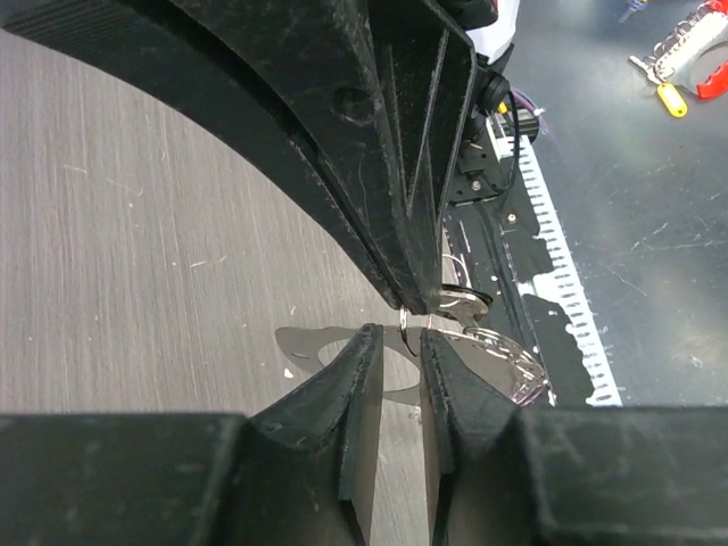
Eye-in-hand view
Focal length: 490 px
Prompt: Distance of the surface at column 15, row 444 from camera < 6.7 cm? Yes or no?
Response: Yes

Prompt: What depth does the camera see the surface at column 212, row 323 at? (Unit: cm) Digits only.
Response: 51.6

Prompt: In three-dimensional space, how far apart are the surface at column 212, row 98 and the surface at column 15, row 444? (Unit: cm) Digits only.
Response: 7.4

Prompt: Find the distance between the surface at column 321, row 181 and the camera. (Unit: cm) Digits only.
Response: 11.4

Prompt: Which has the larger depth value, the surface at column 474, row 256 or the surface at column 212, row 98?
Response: surface at column 474, row 256

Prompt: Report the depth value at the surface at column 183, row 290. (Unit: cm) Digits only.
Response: 52.8

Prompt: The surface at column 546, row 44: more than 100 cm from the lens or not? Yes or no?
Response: No

